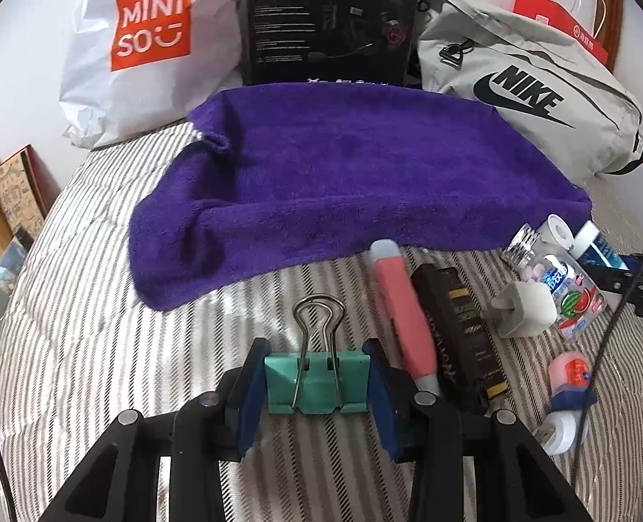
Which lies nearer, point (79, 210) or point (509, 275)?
point (509, 275)

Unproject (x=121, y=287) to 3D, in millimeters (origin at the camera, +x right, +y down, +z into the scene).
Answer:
(-123, 15, 141)

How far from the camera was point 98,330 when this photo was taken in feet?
0.400

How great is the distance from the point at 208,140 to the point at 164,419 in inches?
6.30

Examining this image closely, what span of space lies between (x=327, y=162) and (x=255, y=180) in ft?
0.191

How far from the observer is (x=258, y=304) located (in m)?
0.140

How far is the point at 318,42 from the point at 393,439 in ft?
1.240

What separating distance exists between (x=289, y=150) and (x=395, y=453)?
0.715 feet

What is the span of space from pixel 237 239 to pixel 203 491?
4.37 inches

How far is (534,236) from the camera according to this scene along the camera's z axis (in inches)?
5.55

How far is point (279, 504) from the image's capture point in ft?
0.264

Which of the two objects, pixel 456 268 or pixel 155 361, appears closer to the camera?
pixel 155 361

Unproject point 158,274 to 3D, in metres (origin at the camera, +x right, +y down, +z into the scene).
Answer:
(-0.077, 0.006, 0.117)

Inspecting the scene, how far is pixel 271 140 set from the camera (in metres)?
0.227

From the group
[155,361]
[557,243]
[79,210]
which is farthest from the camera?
[79,210]

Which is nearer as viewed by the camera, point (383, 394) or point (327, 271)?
point (383, 394)

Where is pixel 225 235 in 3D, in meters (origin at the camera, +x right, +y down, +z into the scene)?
(-0.046, -0.013, 0.129)

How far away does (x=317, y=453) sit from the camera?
9.7 centimetres

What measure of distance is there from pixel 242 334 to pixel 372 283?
0.074 meters

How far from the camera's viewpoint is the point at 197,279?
5.28 inches

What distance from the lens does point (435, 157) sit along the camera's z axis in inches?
9.14

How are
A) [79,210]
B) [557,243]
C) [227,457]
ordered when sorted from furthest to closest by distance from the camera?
[79,210] → [557,243] → [227,457]

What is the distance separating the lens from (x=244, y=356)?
12.2 centimetres
